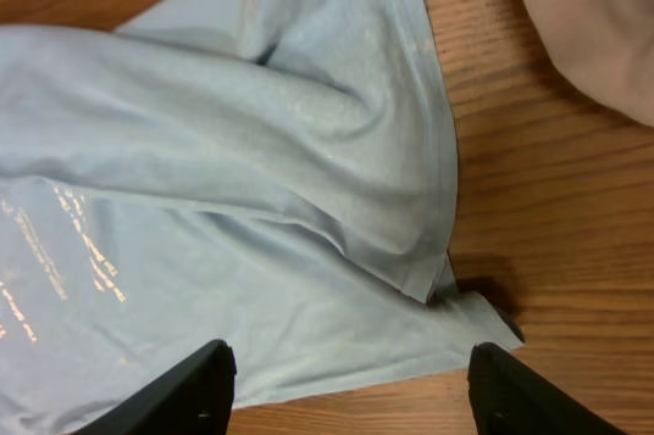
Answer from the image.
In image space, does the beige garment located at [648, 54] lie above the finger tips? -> Yes
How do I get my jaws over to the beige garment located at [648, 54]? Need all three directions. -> Right 105 millimetres / up 66 millimetres / forward 79 millimetres
